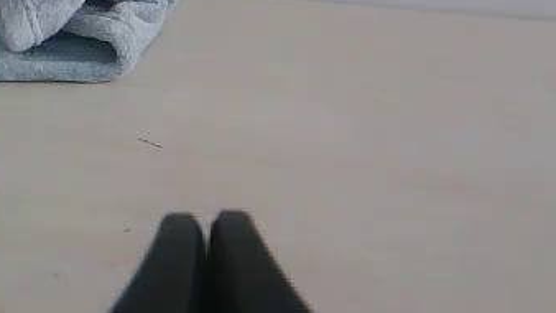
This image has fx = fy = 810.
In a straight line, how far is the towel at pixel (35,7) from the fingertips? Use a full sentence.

Right now, the towel is 450 mm from the gripper tips.

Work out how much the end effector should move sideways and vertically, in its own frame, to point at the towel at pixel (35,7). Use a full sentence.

It's 115 mm to the left and 89 mm down in the gripper's frame.

